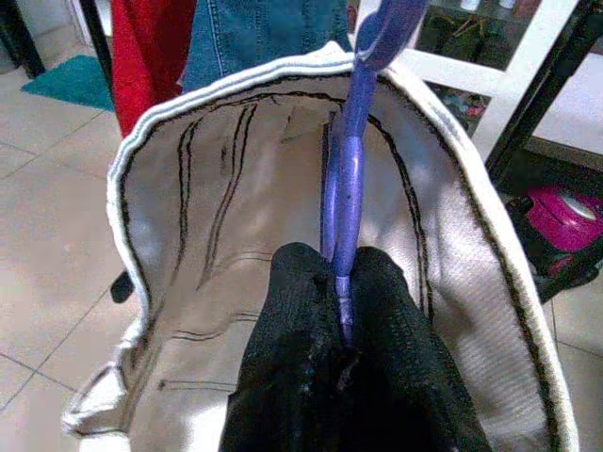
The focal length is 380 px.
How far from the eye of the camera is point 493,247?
73 mm

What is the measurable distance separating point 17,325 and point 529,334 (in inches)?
39.28

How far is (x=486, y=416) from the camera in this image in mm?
78

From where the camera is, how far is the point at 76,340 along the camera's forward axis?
31.47 inches

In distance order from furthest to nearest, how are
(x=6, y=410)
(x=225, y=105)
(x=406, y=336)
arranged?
(x=6, y=410) → (x=225, y=105) → (x=406, y=336)

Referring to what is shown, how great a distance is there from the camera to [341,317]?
72 mm

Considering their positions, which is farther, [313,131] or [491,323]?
[313,131]

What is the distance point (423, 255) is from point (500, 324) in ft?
0.089

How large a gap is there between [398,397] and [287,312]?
22 millimetres

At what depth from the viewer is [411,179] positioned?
0.310 ft

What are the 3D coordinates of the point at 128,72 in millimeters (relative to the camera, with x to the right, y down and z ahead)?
(-193, -167, 418)

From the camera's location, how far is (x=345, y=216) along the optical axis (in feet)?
0.262

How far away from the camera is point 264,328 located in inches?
2.59

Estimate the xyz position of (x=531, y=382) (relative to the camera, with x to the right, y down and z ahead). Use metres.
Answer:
(0.043, 0.030, 0.071)

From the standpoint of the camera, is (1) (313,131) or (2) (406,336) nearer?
(2) (406,336)

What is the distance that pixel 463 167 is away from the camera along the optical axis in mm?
70

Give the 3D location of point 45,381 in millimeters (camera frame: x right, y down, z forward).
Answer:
(-503, 311, 738)

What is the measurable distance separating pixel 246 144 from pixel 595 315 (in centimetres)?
111.9

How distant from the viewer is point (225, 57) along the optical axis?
1.247 feet

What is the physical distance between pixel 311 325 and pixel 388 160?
5.5 cm

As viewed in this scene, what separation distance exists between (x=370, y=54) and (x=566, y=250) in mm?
1079

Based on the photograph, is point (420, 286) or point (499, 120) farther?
point (499, 120)

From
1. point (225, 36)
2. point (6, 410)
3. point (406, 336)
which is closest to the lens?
point (406, 336)
